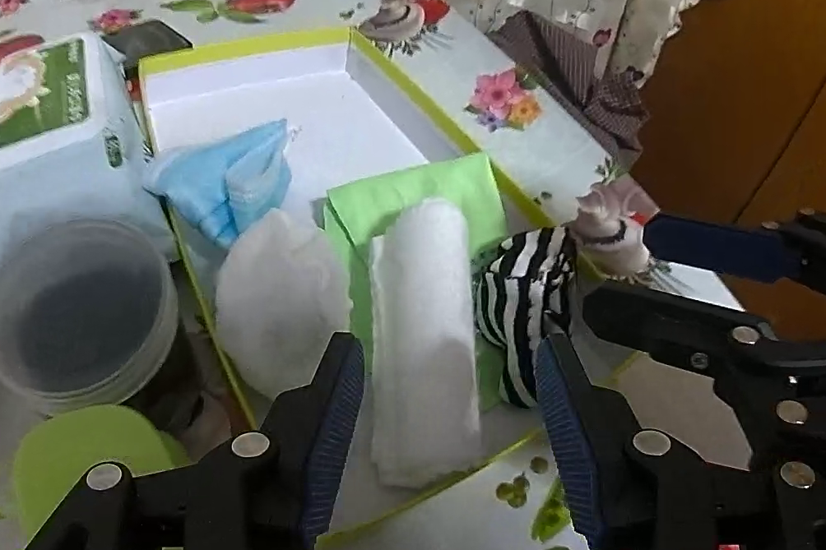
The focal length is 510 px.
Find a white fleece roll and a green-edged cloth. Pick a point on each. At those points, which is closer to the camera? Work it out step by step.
White fleece roll: at (423, 362), depth ≈ 16.6 cm
Green-edged cloth: at (359, 214), depth ≈ 22.3 cm
Depths: 16.6 < 22.3
Answer: white fleece roll
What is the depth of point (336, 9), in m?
0.427
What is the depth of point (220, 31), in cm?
37.5
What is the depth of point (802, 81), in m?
0.706
